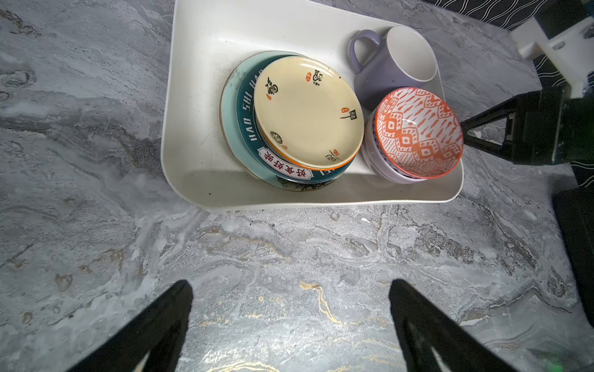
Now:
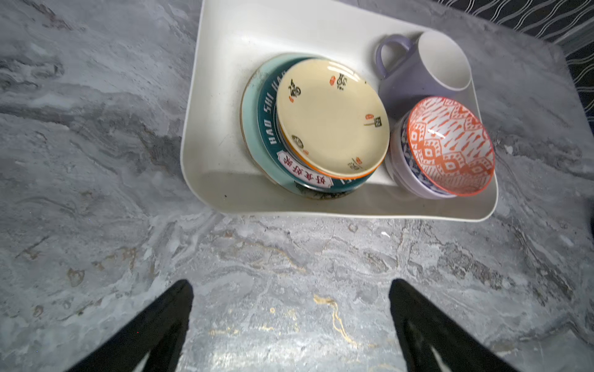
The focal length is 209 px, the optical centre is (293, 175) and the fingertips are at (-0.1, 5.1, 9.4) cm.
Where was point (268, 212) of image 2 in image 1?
[252, 207]
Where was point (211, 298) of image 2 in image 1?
[201, 292]
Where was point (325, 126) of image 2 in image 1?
[303, 121]
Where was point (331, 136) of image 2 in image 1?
[309, 130]
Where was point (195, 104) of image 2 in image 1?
[173, 105]
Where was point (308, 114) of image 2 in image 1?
[286, 111]
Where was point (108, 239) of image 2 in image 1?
[94, 243]
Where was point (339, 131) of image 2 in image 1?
[316, 125]
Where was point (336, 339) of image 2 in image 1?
[323, 320]
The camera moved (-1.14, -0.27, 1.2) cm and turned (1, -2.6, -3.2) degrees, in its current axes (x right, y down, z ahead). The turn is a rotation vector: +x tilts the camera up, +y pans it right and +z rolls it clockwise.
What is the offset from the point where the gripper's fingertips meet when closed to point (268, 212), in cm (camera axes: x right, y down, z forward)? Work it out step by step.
In image 1: (252, 207)
Lens distortion: small
With the camera's turn undone = (252, 207) rotated by (-1, 2.6, 3.2) degrees = (260, 208)
Parallax in x = 260 − 268 = -8 px, too small to triangulate
Estimated depth ≈ 19.1 cm
Right of the camera ≈ -2.3 cm
Down from the camera ≈ 3.2 cm
Offset = (right, down, depth) − fingertips = (-2.3, 3.2, 19.1) − (-0.1, 5.1, 9.4) = (-2.2, -1.9, 9.7) cm
Is that point where the fingertips would close? no
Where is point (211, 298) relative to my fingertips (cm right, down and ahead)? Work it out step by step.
In image 1: (201, 292)
Lens distortion: small
With the camera's turn undone = (201, 292) rotated by (-1, 2.6, 3.2) degrees = (205, 289)
Parallax in y = 289 − 298 = -9 px, too small to triangulate
Estimated depth ≈ 22.2 cm
Right of the camera ≈ -8.7 cm
Down from the camera ≈ 12.3 cm
Offset = (right, down, depth) − fingertips = (-8.7, 12.3, 22.2) − (-0.1, 5.1, 9.4) = (-8.6, 7.2, 12.8) cm
Is that point where the fingertips would close? no
